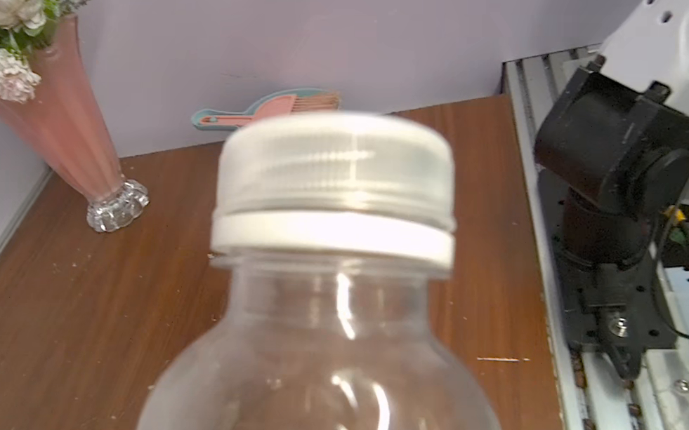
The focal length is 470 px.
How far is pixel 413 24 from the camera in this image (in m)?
0.65

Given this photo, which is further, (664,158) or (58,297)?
(58,297)

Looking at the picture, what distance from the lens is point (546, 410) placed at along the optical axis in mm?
368

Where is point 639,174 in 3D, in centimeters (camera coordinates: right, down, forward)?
(18.3, -2.0, 34.6)

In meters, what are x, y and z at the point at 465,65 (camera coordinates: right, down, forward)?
(0.146, -0.171, 0.678)

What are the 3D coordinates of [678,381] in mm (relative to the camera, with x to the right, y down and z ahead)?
(236, 115, 372)

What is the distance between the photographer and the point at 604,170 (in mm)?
347

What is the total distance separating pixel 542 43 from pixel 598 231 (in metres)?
0.33

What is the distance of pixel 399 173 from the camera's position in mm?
65

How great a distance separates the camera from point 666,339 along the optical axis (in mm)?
379

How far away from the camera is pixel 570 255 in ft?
1.43

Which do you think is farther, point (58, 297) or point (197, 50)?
point (197, 50)

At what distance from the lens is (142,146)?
0.76m

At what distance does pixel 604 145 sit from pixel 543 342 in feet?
0.49

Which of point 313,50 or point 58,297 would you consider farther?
point 313,50

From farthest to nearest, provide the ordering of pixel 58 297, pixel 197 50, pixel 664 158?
pixel 197 50
pixel 58 297
pixel 664 158

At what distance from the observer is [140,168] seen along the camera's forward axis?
70.3cm

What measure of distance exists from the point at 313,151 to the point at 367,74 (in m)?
0.65

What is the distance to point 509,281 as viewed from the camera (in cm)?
45.3

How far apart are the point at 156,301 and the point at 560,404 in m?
0.40

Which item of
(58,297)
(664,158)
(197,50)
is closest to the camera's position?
(664,158)

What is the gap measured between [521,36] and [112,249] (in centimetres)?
56.8

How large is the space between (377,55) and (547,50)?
0.662ft
